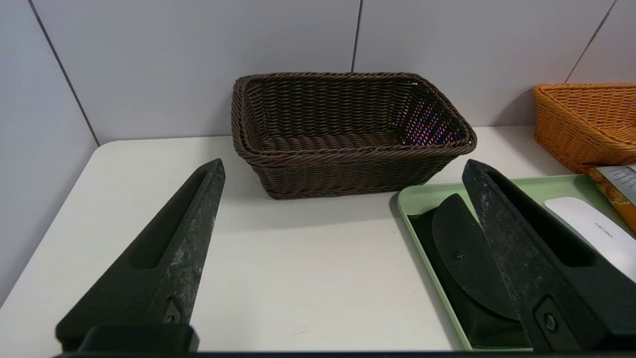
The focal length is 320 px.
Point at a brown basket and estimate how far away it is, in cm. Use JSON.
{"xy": [341, 133], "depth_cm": 53.8}
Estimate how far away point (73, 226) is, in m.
0.38
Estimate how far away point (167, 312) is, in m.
0.07
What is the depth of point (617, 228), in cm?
37.5
